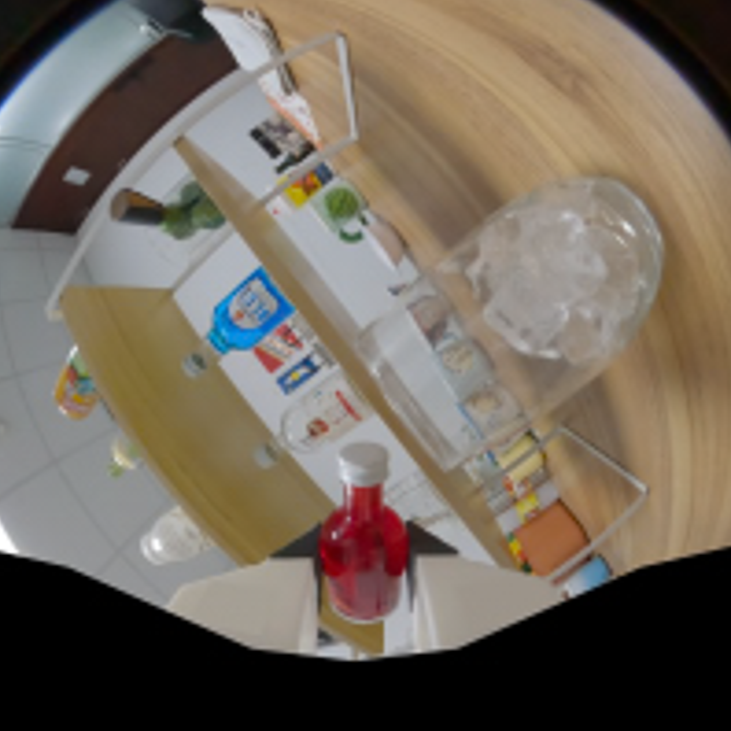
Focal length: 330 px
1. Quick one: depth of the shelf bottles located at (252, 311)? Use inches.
7.5
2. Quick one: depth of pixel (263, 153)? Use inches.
72.0
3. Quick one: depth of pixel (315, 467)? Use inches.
86.2
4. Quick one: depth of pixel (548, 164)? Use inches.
4.9
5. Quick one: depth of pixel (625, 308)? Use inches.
3.2
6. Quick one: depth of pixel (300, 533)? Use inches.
11.8
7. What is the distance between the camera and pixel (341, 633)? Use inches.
8.8
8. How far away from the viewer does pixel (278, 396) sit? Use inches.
83.1
